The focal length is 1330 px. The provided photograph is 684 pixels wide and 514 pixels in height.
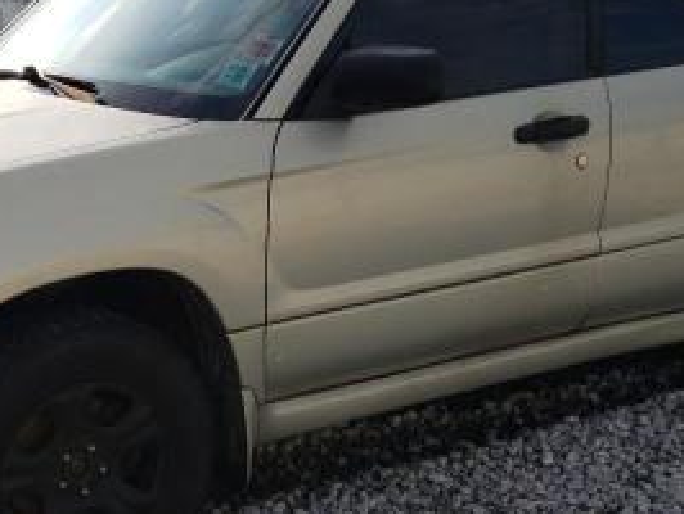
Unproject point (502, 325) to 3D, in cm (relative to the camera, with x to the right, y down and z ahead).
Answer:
(46, 20, 392)

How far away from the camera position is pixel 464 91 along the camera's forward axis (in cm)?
377

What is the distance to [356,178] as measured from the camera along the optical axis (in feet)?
11.5

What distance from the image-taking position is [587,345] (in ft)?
13.8

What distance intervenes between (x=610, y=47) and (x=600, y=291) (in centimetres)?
73

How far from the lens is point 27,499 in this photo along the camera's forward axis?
3136 millimetres

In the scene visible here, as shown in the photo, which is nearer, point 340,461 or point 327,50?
point 327,50

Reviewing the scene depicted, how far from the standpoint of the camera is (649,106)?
13.6 ft

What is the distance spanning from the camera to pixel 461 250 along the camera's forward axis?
3.75 metres

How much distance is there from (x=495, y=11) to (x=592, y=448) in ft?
4.79

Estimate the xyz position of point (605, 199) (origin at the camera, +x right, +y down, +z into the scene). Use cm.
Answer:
(78, -17, 406)

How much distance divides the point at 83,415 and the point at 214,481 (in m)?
0.69

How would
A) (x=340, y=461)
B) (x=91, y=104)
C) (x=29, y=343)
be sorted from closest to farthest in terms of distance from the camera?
(x=29, y=343)
(x=91, y=104)
(x=340, y=461)

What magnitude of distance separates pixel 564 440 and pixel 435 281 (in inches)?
40.3

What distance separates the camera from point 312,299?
3.47 metres

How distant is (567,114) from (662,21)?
58cm

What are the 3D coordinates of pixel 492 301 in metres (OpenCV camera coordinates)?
(0.43, 0.13, 3.86)

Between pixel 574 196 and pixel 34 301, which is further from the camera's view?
pixel 574 196

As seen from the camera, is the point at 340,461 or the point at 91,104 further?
the point at 340,461

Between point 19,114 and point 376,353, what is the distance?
115cm

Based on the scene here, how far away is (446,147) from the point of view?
3.67m

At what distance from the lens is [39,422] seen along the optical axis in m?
3.11

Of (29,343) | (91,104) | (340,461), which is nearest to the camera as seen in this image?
(29,343)
